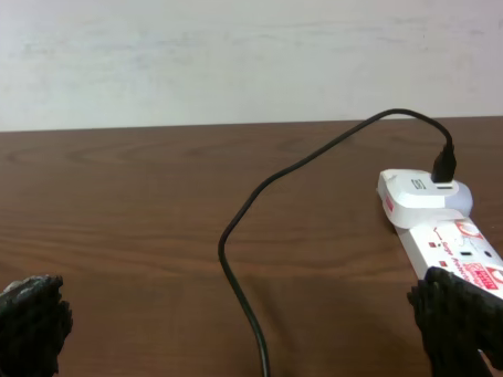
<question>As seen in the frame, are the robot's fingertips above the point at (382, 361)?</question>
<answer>yes</answer>
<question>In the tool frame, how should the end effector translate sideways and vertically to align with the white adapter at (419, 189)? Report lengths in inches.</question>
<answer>right by 6.5 inches, down by 2.8 inches</answer>
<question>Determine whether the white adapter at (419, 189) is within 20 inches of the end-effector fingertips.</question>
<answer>yes</answer>
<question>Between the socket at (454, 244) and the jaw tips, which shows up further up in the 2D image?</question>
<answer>the socket at (454, 244)</answer>
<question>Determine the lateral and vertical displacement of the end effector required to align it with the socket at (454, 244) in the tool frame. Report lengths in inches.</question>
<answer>right by 7.4 inches, down by 4.1 inches</answer>
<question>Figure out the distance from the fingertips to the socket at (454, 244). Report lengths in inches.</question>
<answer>11.0 inches</answer>
